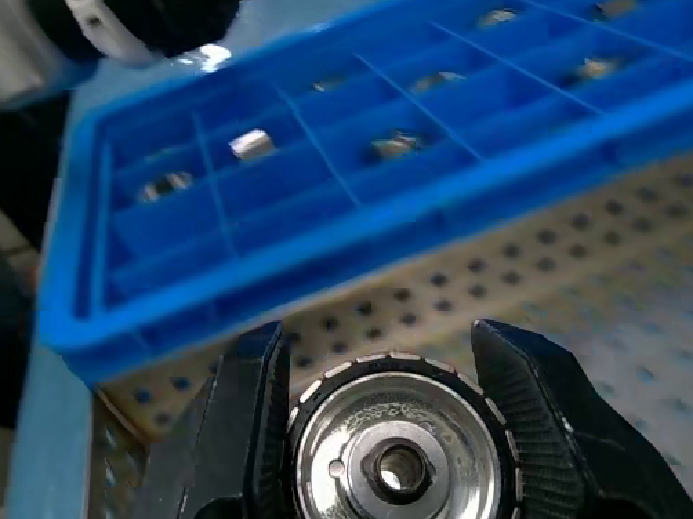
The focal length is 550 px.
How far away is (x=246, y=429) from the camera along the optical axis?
66 mm

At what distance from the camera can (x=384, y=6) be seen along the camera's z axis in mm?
340

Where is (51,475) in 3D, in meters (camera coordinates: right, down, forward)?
(-0.119, 0.087, 0.208)

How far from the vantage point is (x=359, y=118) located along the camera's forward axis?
0.279 meters

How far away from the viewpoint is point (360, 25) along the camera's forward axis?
0.339 metres

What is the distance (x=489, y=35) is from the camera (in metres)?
0.310

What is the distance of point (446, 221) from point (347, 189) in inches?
2.53

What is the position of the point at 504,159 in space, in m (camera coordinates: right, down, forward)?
(0.053, -0.034, 0.190)

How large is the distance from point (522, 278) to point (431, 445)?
14.6 centimetres

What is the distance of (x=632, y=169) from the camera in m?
0.205

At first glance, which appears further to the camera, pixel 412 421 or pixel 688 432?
pixel 688 432

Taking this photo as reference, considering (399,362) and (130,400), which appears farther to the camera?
(130,400)

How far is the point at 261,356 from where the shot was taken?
0.081 metres

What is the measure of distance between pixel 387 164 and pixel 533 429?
0.615ft

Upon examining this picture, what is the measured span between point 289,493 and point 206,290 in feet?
0.347

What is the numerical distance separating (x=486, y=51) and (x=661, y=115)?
128 mm

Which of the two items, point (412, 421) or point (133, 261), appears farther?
point (133, 261)

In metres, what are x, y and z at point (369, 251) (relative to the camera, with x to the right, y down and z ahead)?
(0.007, -0.002, 0.187)

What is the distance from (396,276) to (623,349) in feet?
0.283

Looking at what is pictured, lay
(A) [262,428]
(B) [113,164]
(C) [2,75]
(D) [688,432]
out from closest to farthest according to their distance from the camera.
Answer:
(A) [262,428] < (D) [688,432] < (C) [2,75] < (B) [113,164]

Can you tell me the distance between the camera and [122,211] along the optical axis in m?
0.258

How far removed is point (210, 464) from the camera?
61 millimetres

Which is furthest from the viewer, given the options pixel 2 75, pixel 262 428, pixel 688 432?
pixel 2 75
